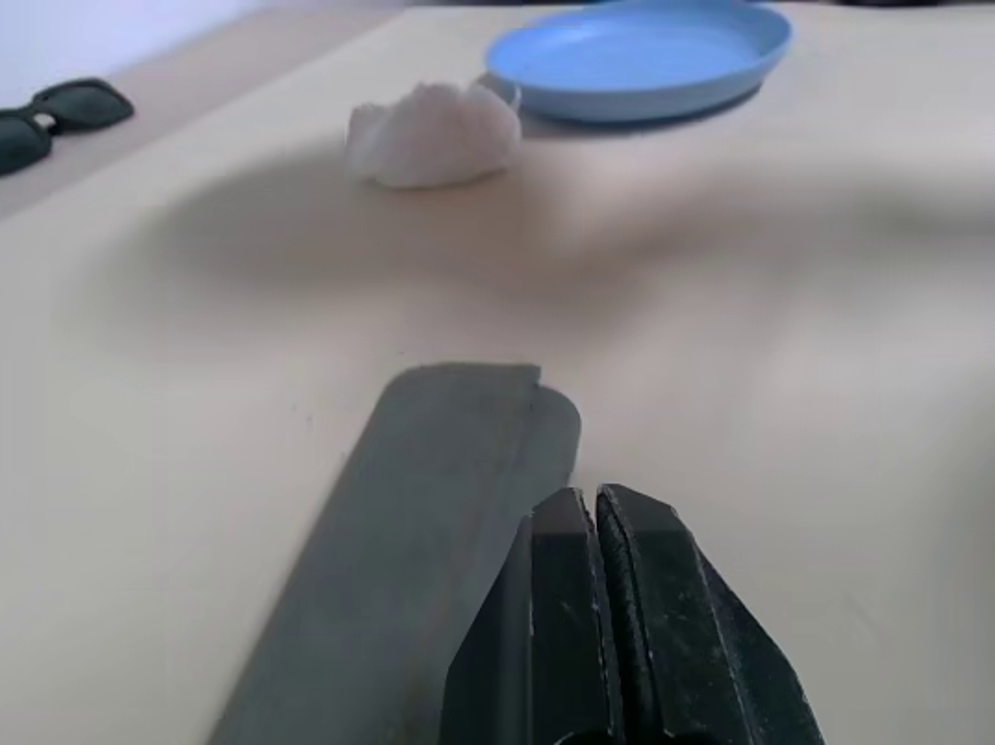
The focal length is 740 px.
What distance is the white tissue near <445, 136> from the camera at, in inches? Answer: 14.6 inches.
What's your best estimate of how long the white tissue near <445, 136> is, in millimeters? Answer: 90 millimeters.
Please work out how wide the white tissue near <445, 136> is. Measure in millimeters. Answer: 50 millimeters.
